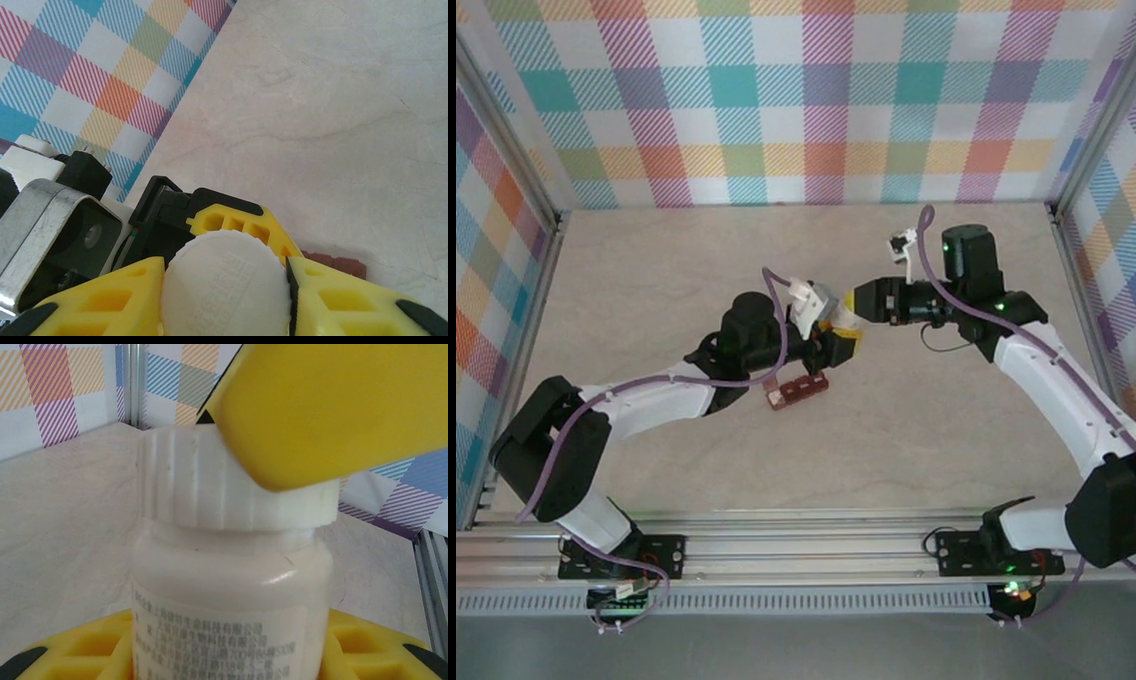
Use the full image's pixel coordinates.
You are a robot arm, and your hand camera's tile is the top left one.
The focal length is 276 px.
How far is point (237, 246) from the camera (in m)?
0.086
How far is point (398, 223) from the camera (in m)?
0.290
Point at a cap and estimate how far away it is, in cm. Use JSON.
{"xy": [227, 280], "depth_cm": 8.2}
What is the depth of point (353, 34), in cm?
42.0
